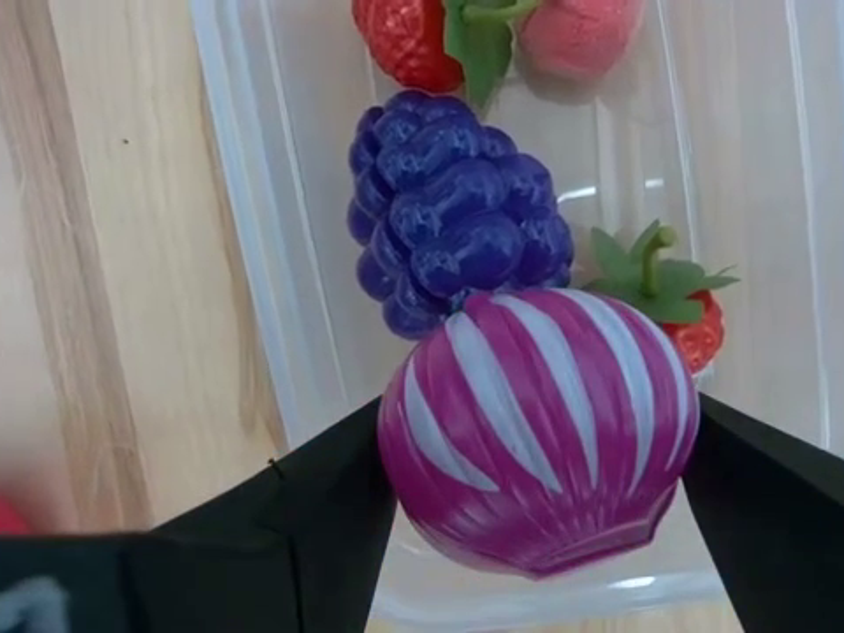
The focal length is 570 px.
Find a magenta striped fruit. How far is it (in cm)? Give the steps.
Position in the image: (540, 412)
Endpoints: (386, 394), (683, 468)
Span in pixels = √((683 − 386)² + (468 − 394)²) = 306 px
Physical span ≈ 4.3 cm
Depth = focal length × physical span / span in pixels = 570 × 4.3 / 306 = 8.0 cm
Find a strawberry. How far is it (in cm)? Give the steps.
Position in the image: (665, 287)
Endpoints: (593, 230), (723, 333)
Span in pixels = √((723 − 593)² + (333 − 230)²) = 166 px
Physical span ≈ 4.3 cm
Depth = focal length × physical span / span in pixels = 570 × 4.3 / 166 = 14.8 cm
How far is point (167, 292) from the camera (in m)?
0.16
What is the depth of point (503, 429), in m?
0.07
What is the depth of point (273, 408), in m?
0.17
